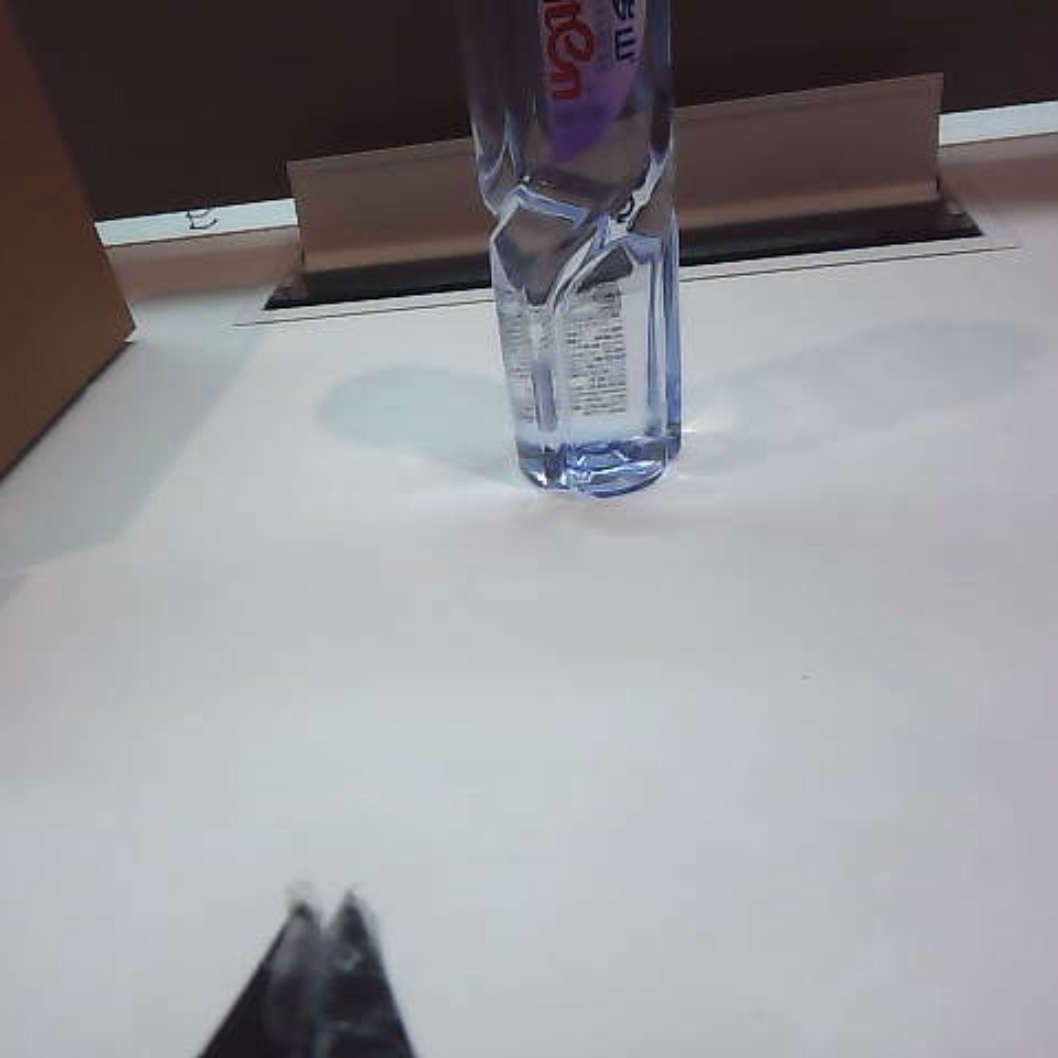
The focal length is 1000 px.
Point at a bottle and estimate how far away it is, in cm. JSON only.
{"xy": [569, 76], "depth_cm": 28.0}
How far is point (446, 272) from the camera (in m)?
0.575
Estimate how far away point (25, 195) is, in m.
0.470
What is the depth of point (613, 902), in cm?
23.1
